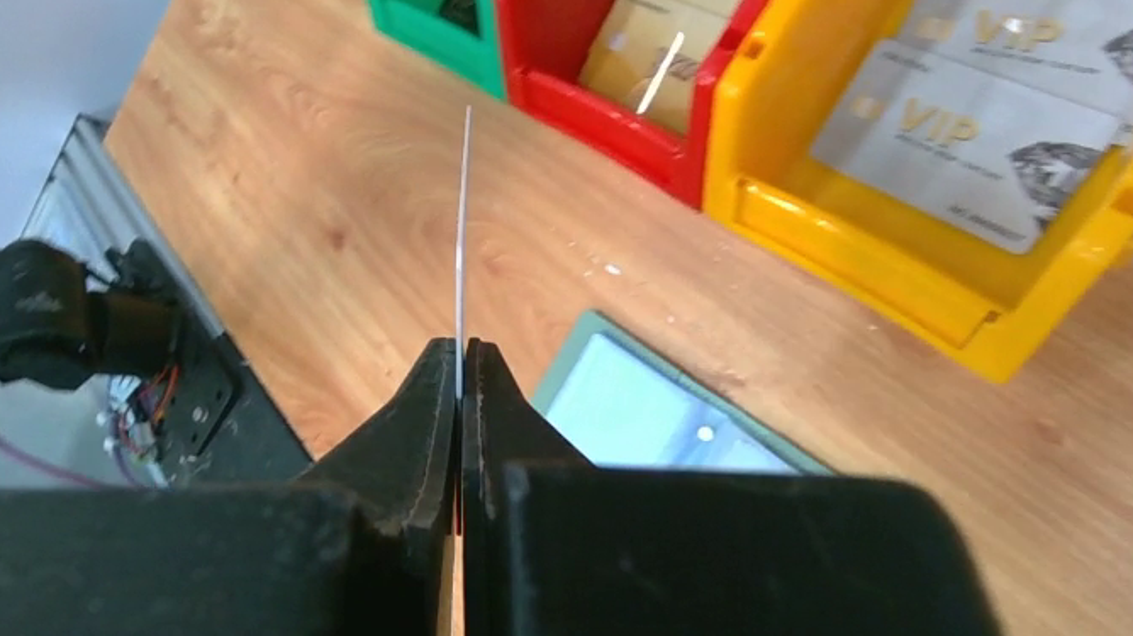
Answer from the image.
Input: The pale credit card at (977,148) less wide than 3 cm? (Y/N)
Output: N
